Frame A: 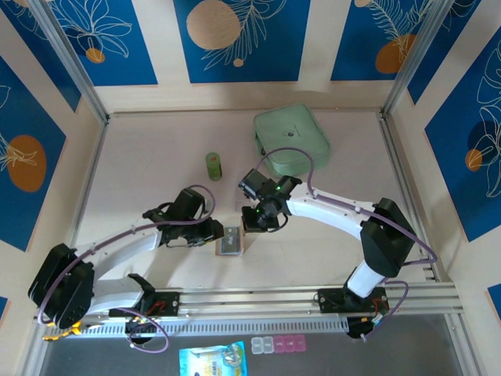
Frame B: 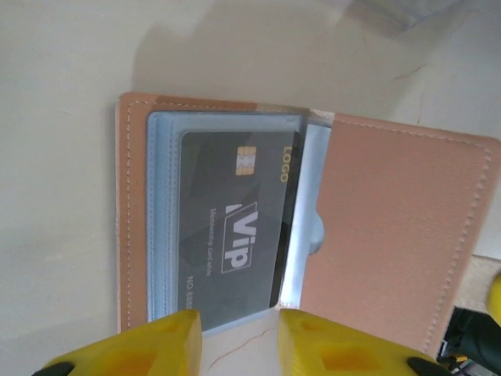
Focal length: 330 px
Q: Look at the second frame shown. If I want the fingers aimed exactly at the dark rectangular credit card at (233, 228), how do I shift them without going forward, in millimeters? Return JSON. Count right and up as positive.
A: {"right_mm": -2, "up_mm": 4}
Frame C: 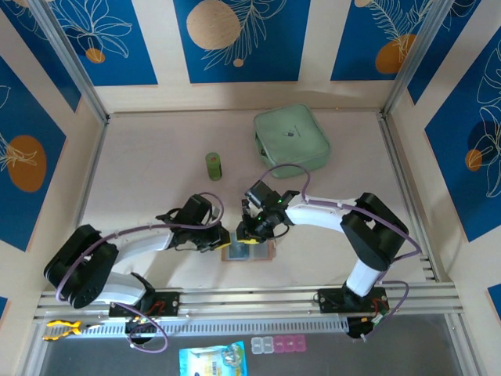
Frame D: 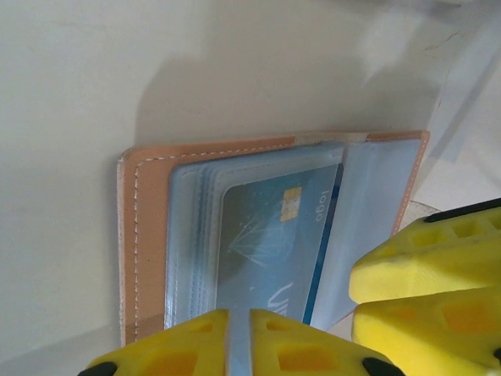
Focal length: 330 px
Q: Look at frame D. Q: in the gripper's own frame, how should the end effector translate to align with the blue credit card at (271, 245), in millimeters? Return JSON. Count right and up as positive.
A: {"right_mm": 10, "up_mm": 14}
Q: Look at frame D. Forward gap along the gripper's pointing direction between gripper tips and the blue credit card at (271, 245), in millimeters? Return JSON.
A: {"value_mm": 20}
